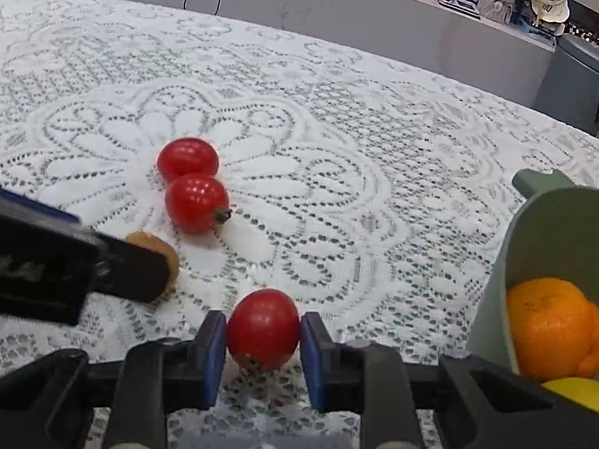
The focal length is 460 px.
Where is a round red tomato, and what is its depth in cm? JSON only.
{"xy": [263, 328], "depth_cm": 13.8}
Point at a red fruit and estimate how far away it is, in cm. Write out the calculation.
Pixel: (198, 203)
Edge pixels: (169, 215), (224, 189)
Size in pixels = sqrt((224 - 169)^2 + (215 - 189)^2) = 61 px
Actual size ≈ 2.9 cm
Depth = focal length * actual size / size in pixels = 460 * 2.9 / 61 = 21.9 cm
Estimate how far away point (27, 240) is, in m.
0.083
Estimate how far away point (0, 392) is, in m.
0.071
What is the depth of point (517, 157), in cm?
35.6
